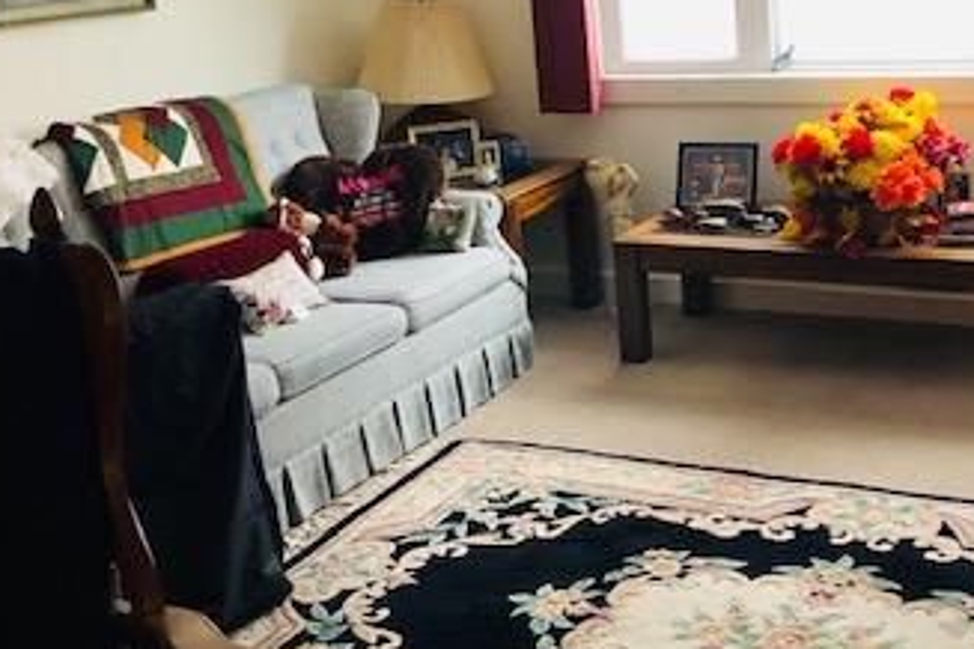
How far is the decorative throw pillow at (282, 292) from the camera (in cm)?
394.1
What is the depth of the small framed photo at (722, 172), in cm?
519.9
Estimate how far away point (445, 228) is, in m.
4.65
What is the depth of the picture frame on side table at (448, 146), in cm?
532.0
